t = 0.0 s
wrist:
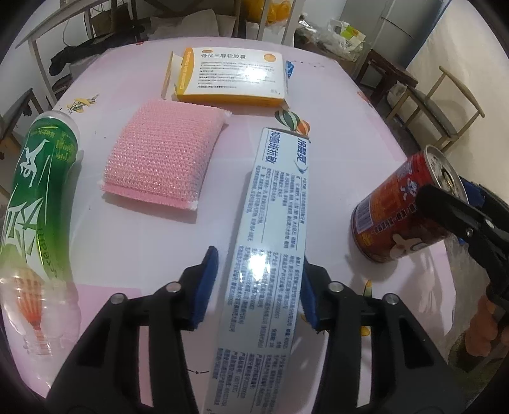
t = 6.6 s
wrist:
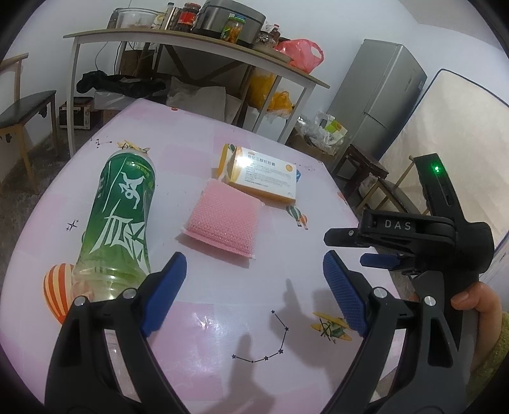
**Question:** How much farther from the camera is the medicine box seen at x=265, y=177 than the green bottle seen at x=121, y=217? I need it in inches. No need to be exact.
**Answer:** 7 in.

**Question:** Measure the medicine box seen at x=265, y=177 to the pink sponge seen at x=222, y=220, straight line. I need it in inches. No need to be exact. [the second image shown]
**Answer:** 5 in.

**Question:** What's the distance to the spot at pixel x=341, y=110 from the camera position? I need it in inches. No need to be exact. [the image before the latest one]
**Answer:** 10 in.

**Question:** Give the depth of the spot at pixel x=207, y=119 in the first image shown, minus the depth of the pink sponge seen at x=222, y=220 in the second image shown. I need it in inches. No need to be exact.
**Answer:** -3 in.

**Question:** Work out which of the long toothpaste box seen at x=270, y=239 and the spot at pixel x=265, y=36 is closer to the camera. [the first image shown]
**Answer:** The long toothpaste box seen at x=270, y=239.

